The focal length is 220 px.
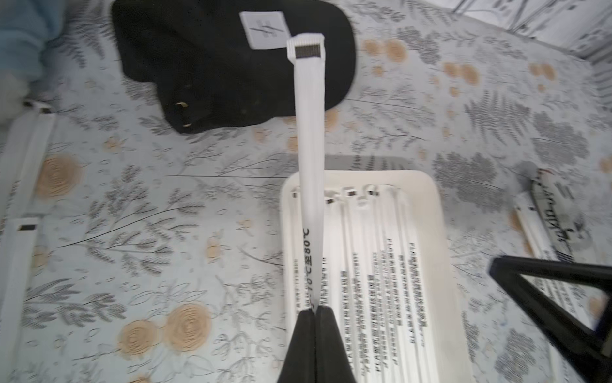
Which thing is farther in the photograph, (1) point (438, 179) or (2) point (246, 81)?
(1) point (438, 179)

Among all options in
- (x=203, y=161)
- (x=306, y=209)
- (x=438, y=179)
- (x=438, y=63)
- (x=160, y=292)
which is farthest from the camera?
(x=438, y=63)

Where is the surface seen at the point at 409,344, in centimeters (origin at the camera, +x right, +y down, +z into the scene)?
(11.5, 15.8, 23.9)

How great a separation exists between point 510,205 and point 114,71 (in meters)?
0.535

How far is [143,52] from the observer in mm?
192

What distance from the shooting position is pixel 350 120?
0.954 ft

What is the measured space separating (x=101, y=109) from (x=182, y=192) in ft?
0.364

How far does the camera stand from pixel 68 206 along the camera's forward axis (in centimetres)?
20.3

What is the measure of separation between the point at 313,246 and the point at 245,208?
0.502 feet

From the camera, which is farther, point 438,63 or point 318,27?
point 438,63

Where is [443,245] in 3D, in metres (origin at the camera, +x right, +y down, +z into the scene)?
(0.155, 0.057, 0.244)

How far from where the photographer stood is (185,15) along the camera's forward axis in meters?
0.173

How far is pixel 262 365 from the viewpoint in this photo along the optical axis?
0.695 feet

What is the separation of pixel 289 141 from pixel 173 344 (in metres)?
0.219

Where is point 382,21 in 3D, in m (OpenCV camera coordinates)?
(0.119, -0.246, 0.339)

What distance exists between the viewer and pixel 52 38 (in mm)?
214

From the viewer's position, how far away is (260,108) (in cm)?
23.4

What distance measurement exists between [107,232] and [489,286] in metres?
0.443

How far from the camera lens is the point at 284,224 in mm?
233

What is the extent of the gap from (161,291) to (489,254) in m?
0.398

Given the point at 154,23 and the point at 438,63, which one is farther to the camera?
the point at 438,63

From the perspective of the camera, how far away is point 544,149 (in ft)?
1.214

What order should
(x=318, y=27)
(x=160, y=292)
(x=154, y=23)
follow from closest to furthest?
(x=154, y=23)
(x=160, y=292)
(x=318, y=27)
